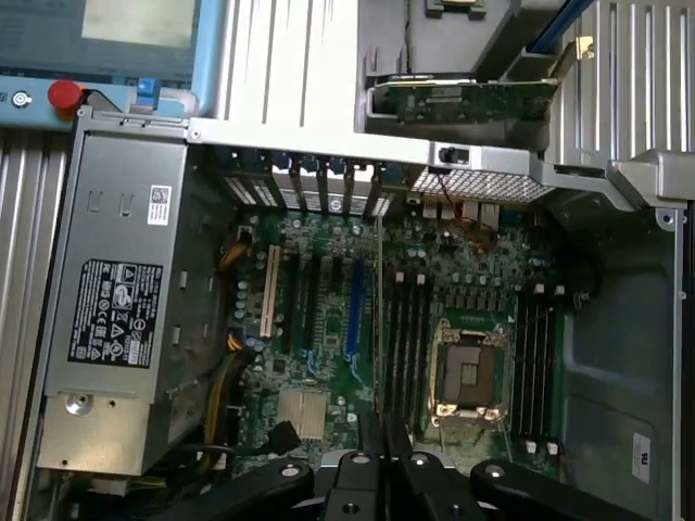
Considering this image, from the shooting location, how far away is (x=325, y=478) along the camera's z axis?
0.10m

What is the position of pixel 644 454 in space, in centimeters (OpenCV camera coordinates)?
(21.2, 13.4, 30.0)

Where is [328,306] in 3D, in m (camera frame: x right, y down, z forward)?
(-0.018, 0.040, 0.416)

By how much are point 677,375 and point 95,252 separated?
0.38m

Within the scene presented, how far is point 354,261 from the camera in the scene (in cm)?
41.7

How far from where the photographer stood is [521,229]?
43.0cm

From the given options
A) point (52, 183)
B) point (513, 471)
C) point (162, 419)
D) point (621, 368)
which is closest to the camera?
point (513, 471)

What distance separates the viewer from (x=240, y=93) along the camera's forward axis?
0.45m

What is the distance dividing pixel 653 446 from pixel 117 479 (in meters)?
0.38

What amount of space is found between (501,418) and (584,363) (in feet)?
0.30

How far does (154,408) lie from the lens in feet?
0.88

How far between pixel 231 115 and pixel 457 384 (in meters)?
0.36

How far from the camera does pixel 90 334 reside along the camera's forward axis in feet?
0.85

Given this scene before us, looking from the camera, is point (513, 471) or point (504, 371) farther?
point (504, 371)

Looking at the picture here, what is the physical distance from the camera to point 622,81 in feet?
1.55

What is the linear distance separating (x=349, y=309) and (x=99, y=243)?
22.5cm

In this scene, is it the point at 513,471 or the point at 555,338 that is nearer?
the point at 513,471

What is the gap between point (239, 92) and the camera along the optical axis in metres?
0.45

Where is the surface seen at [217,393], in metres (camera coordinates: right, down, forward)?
(-0.097, 0.097, 0.322)

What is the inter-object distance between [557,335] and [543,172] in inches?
7.77

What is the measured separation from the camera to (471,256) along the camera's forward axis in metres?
0.42

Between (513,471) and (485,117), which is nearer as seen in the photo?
(513,471)

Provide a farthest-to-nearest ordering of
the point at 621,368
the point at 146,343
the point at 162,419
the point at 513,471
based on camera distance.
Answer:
the point at 621,368
the point at 162,419
the point at 146,343
the point at 513,471
